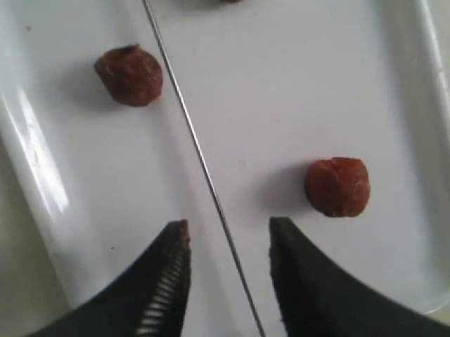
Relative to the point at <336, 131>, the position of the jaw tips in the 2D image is lower.
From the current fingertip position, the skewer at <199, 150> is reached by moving 1 inch to the left, 1 inch up and 2 inches forward.
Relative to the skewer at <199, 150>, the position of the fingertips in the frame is lower.
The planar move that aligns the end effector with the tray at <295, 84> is 1 inch to the right and 2 inches up.
